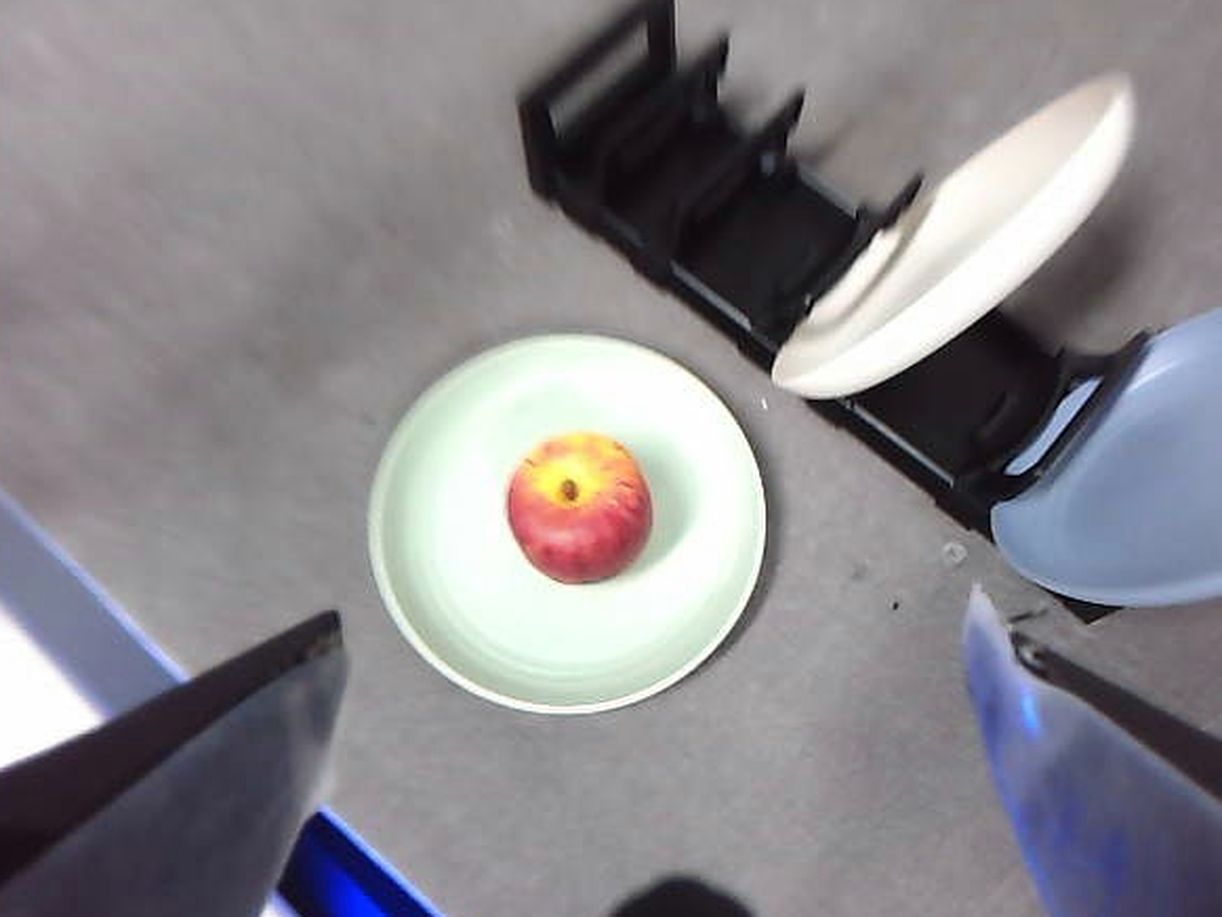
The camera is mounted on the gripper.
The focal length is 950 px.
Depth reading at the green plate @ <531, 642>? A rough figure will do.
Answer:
Its depth is about 48 centimeters.
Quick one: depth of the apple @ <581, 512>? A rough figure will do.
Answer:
I'd say 44 centimeters.
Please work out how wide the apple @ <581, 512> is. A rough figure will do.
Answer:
7 centimeters
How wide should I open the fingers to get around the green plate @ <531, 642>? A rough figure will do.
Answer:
Probably around 20 centimeters.
